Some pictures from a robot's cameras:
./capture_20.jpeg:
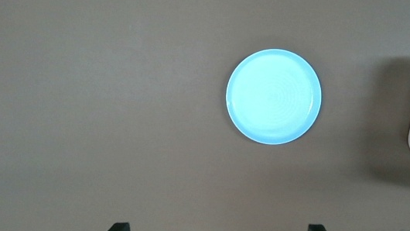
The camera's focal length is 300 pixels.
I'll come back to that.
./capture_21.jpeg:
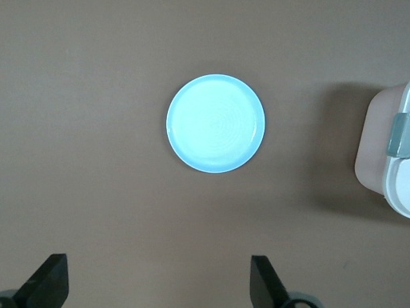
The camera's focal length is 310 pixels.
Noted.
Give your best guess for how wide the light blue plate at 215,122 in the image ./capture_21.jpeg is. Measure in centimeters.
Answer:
19.1 cm
